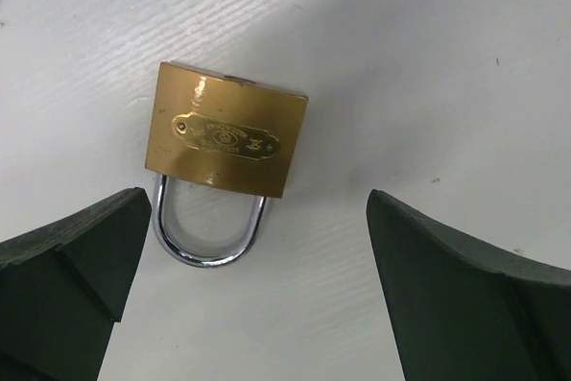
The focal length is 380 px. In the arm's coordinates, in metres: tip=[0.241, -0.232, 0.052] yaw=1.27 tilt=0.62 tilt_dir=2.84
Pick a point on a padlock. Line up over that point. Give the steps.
Padlock: at (224, 130)
Where the gripper would land: (258, 174)
Offset right in the picture ≈ -0.016 m
Offset up in the picture ≈ 0.021 m
Picture right, in the arm's axes = (cos(yaw), sin(yaw)) = (cos(1.27), sin(1.27)) = (0.296, 0.955)
Picture up, in the arm's axes = (-sin(yaw), cos(yaw)) = (-0.955, 0.296)
Move = offset right × picture right + offset up × picture up = -0.016 × (0.296, 0.955) + 0.021 × (-0.955, 0.296) = (-0.025, -0.009) m
Target = tip + move = (0.241, -0.232) + (-0.025, -0.009) = (0.216, -0.241) m
Length of the move = √((-0.025)² + (-0.009)²) = 0.027 m
Lined up to begin with (within 0.02 m)? 0.027 ≥ 0.02, so no
